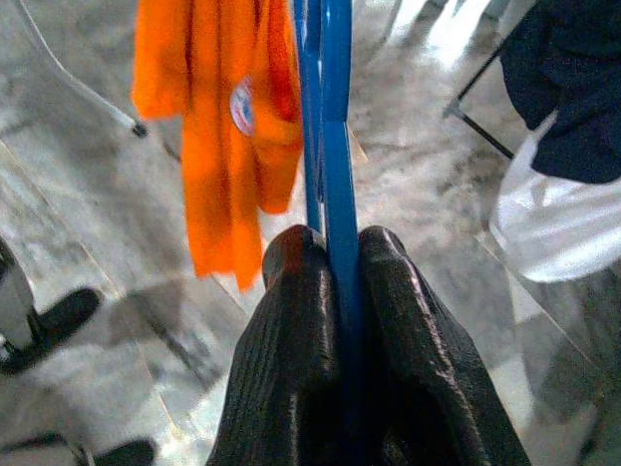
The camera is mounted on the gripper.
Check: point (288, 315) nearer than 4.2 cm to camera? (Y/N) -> N
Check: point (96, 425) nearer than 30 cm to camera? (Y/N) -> N
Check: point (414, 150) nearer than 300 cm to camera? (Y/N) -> Y
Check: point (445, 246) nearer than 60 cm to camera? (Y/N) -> N
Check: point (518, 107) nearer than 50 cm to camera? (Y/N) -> N
